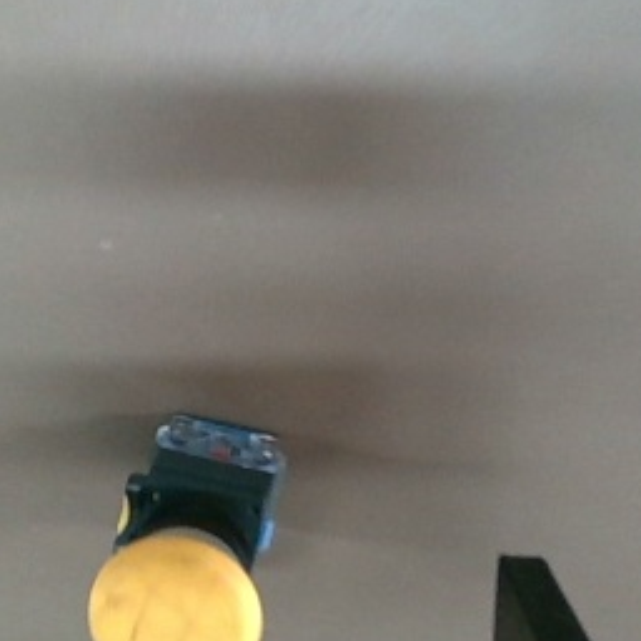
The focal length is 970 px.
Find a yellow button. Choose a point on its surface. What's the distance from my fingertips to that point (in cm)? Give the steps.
Where the fingertips would meet: at (220, 582), depth ~ 16.4 cm
Yellow button: at (174, 607), depth ~ 21.2 cm
Ahead = object depth - fingertip depth = 21.2 - 16.4 = 4.8 cm
Right of the fingertips ~ -1.3 cm
Down from the fingertips ~ 2.3 cm
Straight-line distance = sqrt(ahead**2 + right**2 + down**2) = sqrt(4.8**2 + (-1.3)**2 + 2.3**2) = 5.5 cm
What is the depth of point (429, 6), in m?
0.26
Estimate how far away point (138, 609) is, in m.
0.21
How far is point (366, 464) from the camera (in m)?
0.29
